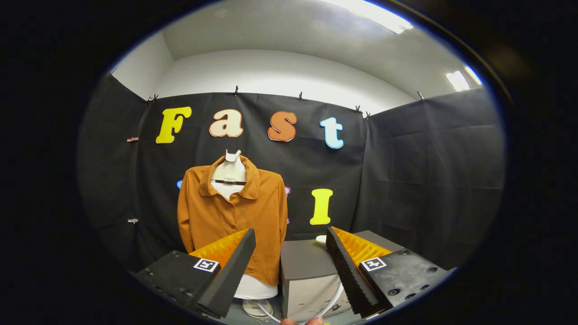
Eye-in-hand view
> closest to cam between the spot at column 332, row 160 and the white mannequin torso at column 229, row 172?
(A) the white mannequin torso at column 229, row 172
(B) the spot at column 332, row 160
(A) the white mannequin torso at column 229, row 172
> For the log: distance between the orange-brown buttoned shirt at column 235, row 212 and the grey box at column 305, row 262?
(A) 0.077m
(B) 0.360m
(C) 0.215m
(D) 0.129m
(B) 0.360m
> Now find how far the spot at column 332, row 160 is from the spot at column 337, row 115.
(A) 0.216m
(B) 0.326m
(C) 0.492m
(C) 0.492m
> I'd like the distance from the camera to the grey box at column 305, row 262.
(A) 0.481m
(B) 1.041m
(A) 0.481m
